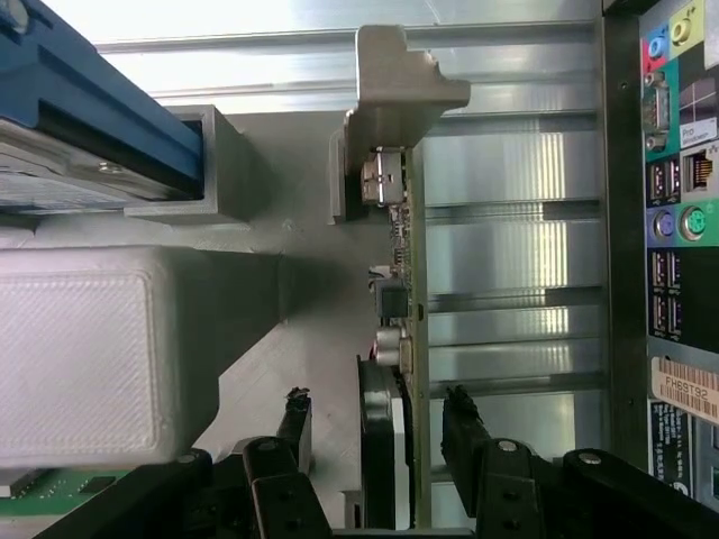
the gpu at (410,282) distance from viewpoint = 11.9 centimeters
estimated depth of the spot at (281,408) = 19.7 centimeters
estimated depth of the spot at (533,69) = 19.7 centimeters
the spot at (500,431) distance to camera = 20.4 centimeters
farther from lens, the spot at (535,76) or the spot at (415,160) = The spot at (535,76)
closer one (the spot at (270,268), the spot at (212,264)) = The spot at (212,264)
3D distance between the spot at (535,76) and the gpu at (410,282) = 13.7 centimeters
